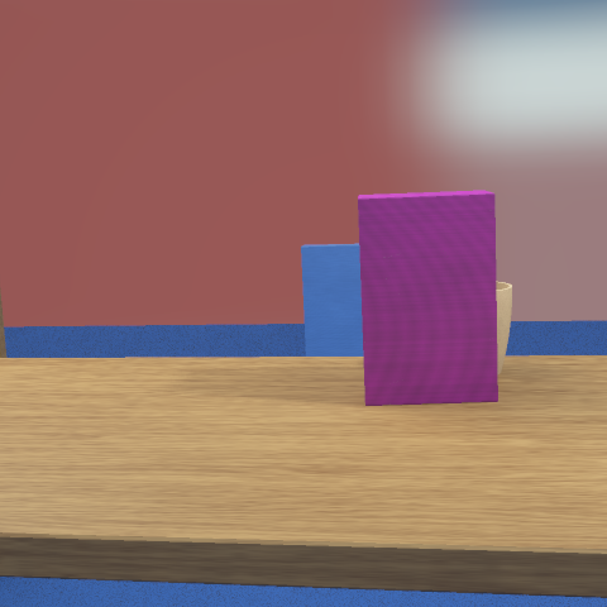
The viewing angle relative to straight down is 81 degrees.
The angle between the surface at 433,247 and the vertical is 0 degrees.
